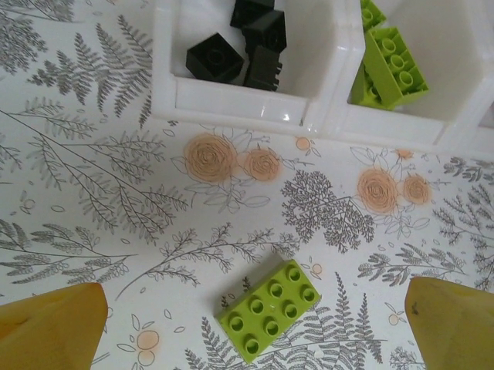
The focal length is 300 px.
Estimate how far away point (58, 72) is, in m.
0.218
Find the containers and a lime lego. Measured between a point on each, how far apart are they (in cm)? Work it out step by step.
Containers: at (231, 100), depth ~ 20.2 cm
Lime lego: at (270, 307), depth ~ 19.1 cm
Offset across the image ~ 13.7 cm
Depth offset = 20.2 - 19.1 = 1.1 cm
Total distance = sqrt(offset across the image**2 + depth offset**2) = sqrt(13.7**2 + 1.1**2) = 13.7 cm
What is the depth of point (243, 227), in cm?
22.2
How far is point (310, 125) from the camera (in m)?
0.219
